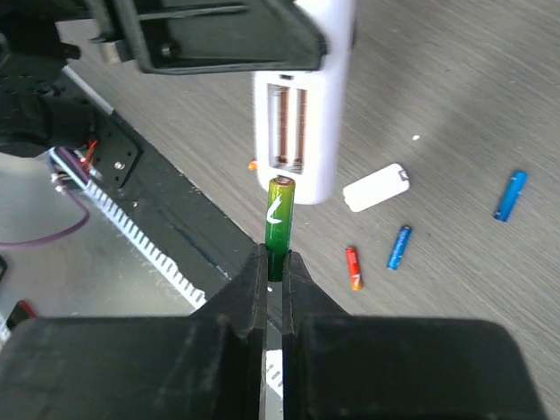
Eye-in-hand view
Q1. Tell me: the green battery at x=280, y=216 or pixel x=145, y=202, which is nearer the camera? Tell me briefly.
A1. The green battery at x=280, y=216 is in front.

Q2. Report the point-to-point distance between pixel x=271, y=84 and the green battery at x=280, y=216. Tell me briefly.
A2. The distance is about 0.068m.

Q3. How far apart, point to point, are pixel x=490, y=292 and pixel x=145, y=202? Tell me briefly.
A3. ~0.397m

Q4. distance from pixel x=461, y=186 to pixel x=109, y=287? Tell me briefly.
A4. About 0.467m.

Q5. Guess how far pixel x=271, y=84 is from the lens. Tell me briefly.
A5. Roughly 0.163m from the viewpoint.

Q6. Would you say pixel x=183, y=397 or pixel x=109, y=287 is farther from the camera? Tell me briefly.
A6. Pixel x=109, y=287 lies farther out.

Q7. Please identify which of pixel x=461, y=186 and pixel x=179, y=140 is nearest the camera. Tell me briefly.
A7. Pixel x=461, y=186 is nearer.

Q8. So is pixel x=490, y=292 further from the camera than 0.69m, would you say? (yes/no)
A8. No

